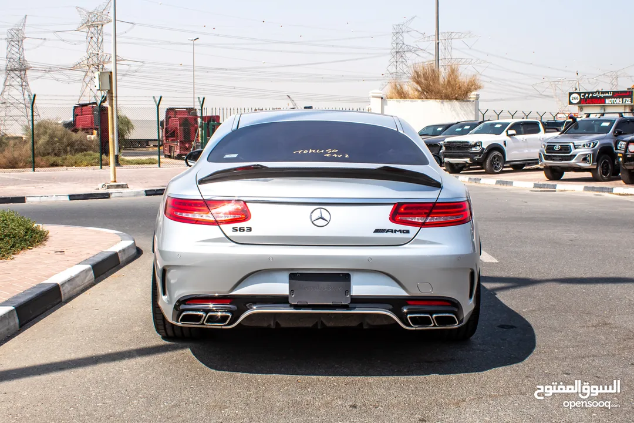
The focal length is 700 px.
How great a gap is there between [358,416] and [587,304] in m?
3.17

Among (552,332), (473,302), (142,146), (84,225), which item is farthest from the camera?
(142,146)

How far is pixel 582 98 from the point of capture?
5847cm

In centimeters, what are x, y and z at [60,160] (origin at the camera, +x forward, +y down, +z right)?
(2781, -202, -1020)

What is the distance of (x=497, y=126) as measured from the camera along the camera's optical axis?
81.7 ft

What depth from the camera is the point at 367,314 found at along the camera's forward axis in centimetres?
396

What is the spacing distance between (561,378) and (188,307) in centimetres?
221

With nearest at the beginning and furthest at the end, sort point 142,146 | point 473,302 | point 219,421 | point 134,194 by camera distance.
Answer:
point 219,421
point 473,302
point 134,194
point 142,146

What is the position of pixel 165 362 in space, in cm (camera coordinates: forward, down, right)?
(440, 95, -95)

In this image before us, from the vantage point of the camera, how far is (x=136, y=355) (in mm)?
4539

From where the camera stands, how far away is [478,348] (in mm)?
4699

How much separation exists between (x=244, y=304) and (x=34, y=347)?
69.4 inches

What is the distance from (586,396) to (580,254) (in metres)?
4.87

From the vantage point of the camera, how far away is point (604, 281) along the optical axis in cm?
681

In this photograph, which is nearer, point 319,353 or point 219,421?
point 219,421

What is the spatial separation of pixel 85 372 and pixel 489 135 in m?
21.7

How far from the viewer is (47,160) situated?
27.3m

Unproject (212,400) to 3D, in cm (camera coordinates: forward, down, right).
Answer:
(376, 101, -56)

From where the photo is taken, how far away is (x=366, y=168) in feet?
13.6

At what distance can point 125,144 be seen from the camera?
163ft

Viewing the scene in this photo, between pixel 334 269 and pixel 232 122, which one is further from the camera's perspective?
pixel 232 122

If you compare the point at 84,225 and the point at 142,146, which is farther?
the point at 142,146

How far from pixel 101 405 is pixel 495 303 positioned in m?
3.52
